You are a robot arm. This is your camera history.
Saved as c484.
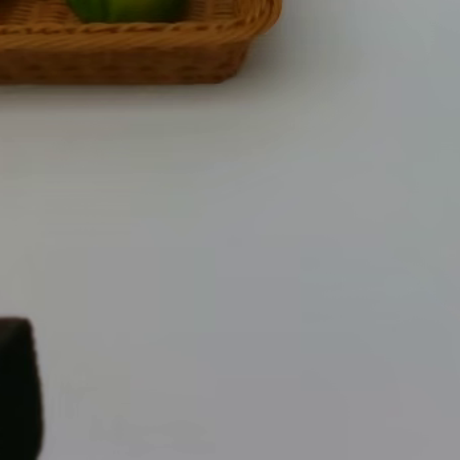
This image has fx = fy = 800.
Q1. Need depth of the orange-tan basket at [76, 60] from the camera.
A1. approximately 508 mm

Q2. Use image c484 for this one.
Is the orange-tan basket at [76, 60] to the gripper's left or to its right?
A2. left

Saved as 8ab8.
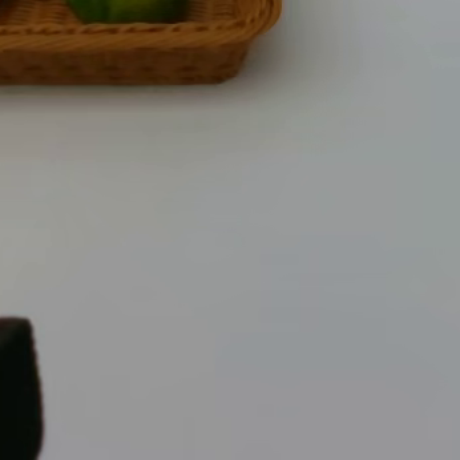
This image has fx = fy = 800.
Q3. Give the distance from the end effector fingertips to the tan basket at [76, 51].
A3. approximately 396 mm

